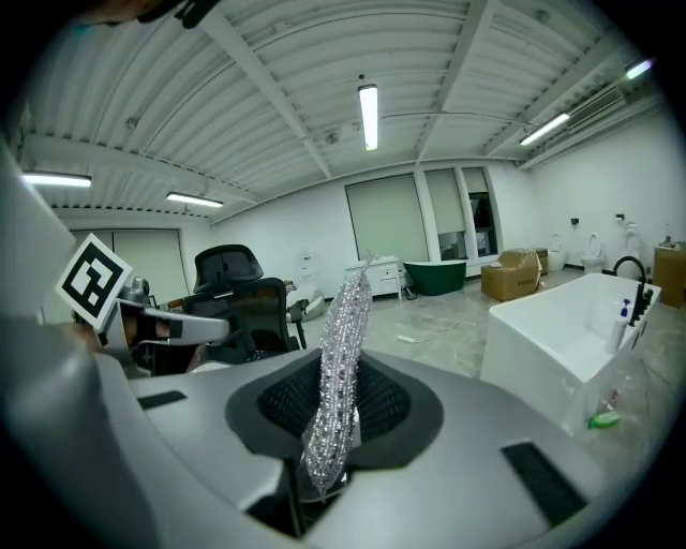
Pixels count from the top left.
- Estimate how far from the lens the cloth at (341,353) is.
a) 0.11 metres b) 0.08 metres
- b)
- Need the camera-distance difference: the spot at (227,226) minus the spot at (426,293).
a) 0.99 metres b) 0.60 metres c) 2.69 metres d) 1.63 metres
- a)
- Looking at this photo, what's the depth of the spot at (242,350)?
a) 0.47 metres b) 1.02 metres
- a)
- In this picture, how far from the camera is the spot at (382,161)?
a) 1.89 metres b) 2.95 metres
- b)
- please estimate depth for the spot at (436,183)
a) 3.07 metres b) 6.05 metres
- a)
- what is distance between the cloth at (341,353) and the spot at (402,251)
a) 3.57 metres b) 6.22 metres
- a)
